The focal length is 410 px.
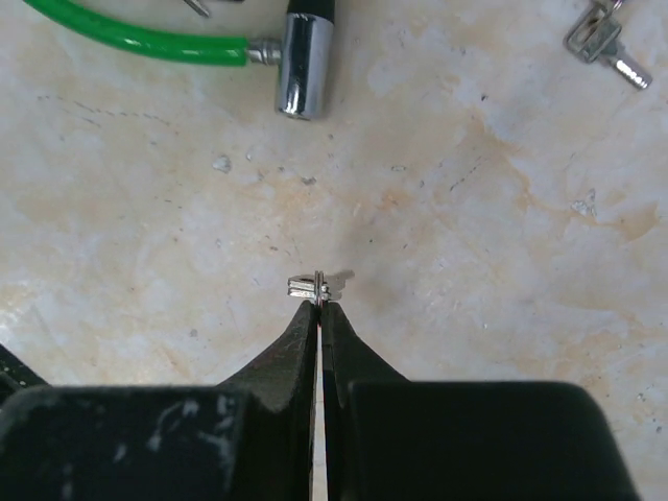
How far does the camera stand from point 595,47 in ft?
0.57

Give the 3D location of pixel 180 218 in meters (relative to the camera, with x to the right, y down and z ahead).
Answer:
(-0.078, -0.018, 0.206)

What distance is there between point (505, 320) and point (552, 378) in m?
0.04

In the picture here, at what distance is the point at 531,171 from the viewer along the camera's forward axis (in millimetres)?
187

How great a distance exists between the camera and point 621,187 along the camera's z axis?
0.18 m

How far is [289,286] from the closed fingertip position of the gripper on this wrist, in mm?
59

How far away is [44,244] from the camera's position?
0.707 ft

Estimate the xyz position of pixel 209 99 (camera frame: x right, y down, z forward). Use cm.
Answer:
(-5.9, -7.3, 19.4)

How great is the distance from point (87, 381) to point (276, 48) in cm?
20.4

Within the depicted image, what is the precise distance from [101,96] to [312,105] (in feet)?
0.35

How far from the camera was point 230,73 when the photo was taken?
19.0cm

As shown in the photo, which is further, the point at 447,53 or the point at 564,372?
the point at 564,372

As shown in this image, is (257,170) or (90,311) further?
(90,311)

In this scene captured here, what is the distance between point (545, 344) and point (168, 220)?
7.82 inches

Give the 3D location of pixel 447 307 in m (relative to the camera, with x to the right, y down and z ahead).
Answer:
(0.056, 0.026, 0.202)

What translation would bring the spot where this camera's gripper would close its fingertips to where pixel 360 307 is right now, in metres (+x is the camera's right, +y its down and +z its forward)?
(0.017, 0.007, 0.057)

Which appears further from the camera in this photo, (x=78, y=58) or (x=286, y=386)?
(x=78, y=58)

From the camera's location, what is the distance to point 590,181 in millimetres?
185

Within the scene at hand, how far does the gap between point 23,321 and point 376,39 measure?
23.8 centimetres

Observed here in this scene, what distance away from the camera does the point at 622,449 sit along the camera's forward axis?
0.682 feet

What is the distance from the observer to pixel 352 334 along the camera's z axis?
109 mm

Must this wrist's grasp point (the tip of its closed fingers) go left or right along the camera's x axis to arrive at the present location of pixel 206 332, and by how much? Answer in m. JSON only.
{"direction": "left", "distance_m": 0.064}

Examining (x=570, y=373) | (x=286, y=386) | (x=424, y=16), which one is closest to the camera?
(x=286, y=386)

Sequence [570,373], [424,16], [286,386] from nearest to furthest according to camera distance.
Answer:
[286,386]
[424,16]
[570,373]

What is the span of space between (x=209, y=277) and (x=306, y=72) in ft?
0.36

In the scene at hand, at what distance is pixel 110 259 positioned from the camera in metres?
0.21

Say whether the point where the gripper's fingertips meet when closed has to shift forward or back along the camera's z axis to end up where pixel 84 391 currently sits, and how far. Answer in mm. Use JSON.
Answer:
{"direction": "back", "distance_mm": 115}
